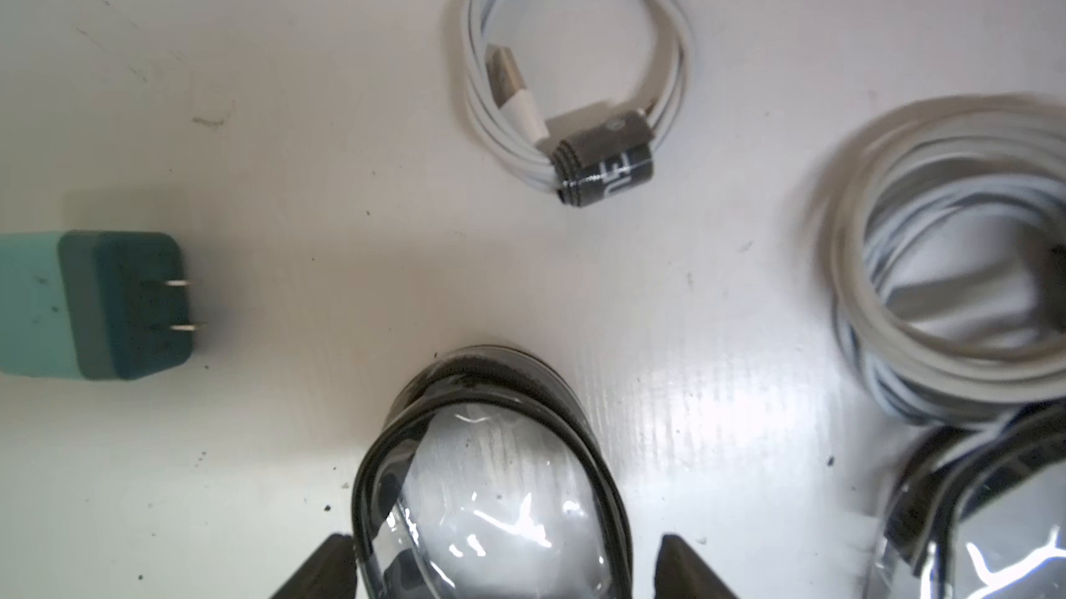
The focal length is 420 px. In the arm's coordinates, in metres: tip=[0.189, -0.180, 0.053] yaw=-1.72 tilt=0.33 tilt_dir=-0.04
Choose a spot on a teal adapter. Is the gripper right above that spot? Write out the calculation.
Teal adapter: pixel (85, 304)
Going straight down, the gripper lands at: (510, 462)
Offset right in the picture ≈ -0.116 m
Offset up in the picture ≈ 0.052 m
Picture right, in the arm's axes = (cos(yaw), sin(yaw)) = (cos(-1.72), sin(-1.72)) = (-0.149, -0.989)
Picture up, in the arm's axes = (-sin(yaw), cos(yaw)) = (0.989, -0.149)
Move = offset right · picture right + offset up · picture up = -0.116 · (-0.149, -0.989) + 0.052 · (0.989, -0.149) = (0.069, 0.107) m
New position = tip + move = (0.189, -0.180) + (0.069, 0.107) = (0.258, -0.073) m
Distance to move = √(0.069² + 0.107²) = 0.127 m
Lined up (within 0.02 m)? 0.127 ≥ 0.02, so no
